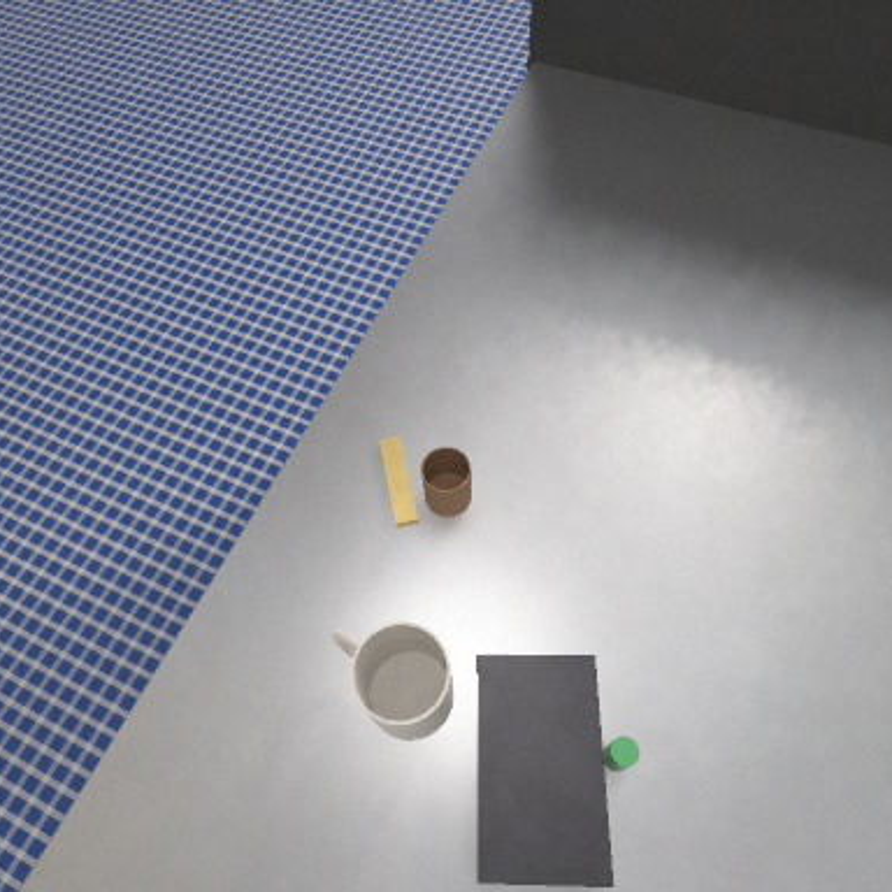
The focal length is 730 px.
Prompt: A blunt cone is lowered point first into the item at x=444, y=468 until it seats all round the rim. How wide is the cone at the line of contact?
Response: About 4.7cm.

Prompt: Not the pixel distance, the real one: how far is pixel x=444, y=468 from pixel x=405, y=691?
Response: About 22.9cm.

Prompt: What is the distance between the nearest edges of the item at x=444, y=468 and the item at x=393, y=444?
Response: About 1.2cm.

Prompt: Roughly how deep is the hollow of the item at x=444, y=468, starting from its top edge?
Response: About 5.7cm.

